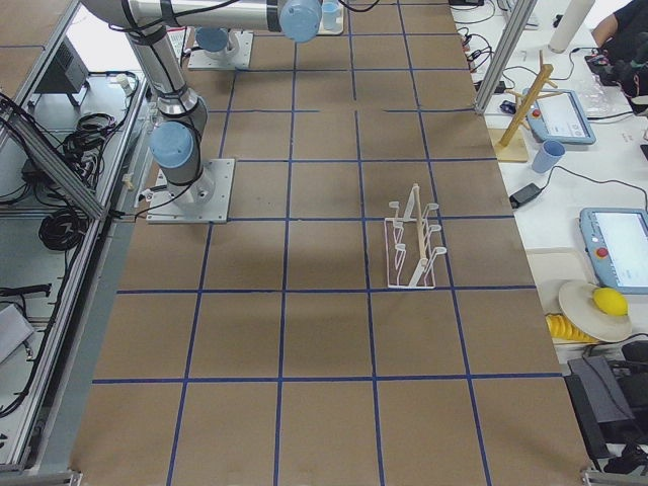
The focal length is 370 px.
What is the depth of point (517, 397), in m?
0.918
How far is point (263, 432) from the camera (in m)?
0.888
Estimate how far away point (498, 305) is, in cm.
103.4
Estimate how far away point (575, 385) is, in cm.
92.9
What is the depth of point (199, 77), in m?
1.516
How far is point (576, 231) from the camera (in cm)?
123.6
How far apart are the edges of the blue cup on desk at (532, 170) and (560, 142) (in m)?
0.126
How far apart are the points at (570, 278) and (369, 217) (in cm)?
64.6
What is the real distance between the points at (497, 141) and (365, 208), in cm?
63.3
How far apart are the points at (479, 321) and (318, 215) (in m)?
0.559
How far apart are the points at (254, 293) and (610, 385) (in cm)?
93.4
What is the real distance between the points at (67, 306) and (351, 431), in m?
1.530
